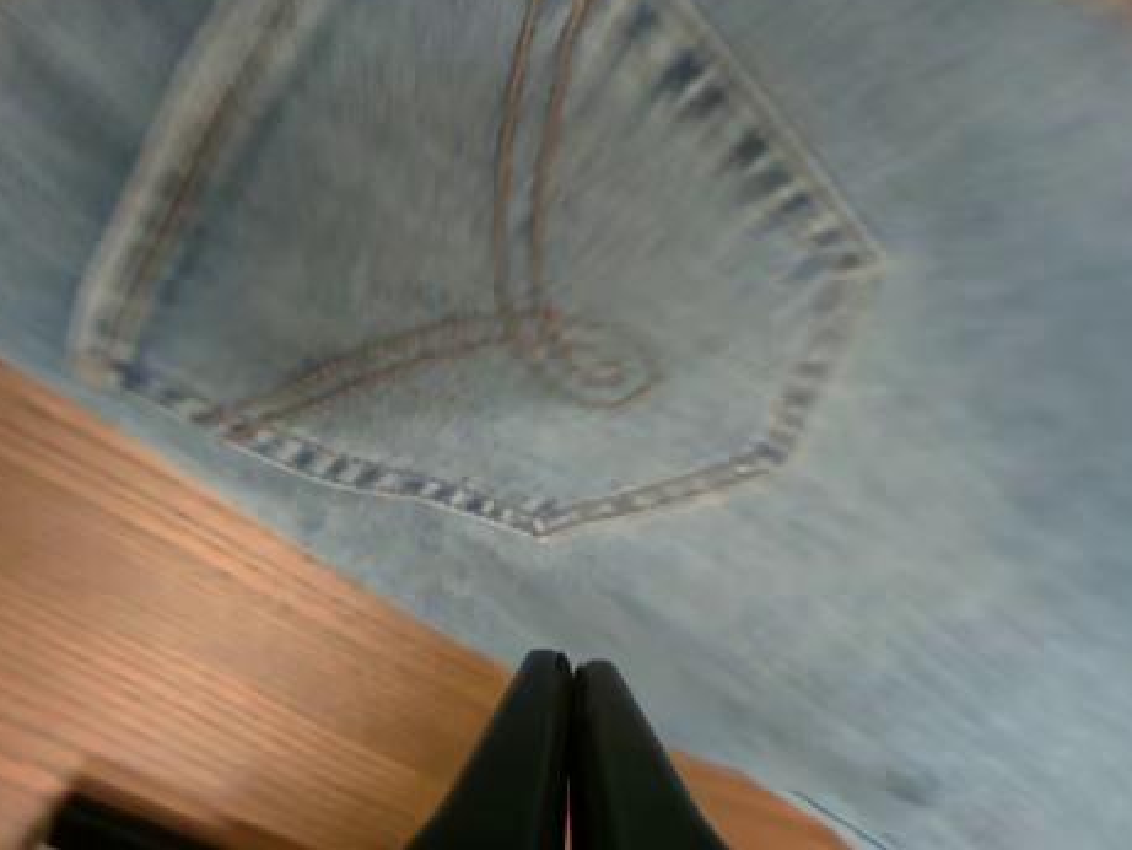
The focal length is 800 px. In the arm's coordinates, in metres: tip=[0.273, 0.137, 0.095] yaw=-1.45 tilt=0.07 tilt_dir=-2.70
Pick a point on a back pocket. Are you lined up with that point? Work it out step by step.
Back pocket: pixel (499, 310)
Where the gripper would land: (562, 324)
Error right in the picture ~ -0.015 m
Error up in the picture ~ 0.003 m
Picture right, in the arm's axes = (cos(yaw), sin(yaw)) = (cos(-1.45), sin(-1.45)) = (0.121, -0.993)
Picture up, in the arm's axes = (-sin(yaw), cos(yaw)) = (0.993, 0.121)
Move = error right * picture right + error up * picture up = -0.015 * (0.121, -0.993) + 0.003 * (0.993, 0.121) = (0.001, 0.015) m
Target = tip + move = (0.273, 0.137) + (0.001, 0.015) = (0.274, 0.152) m
Distance to move = sqrt(0.001**2 + 0.015**2) = 0.015 m
Lined up (within 0.02 m)? 0.015 < 0.02, so yes
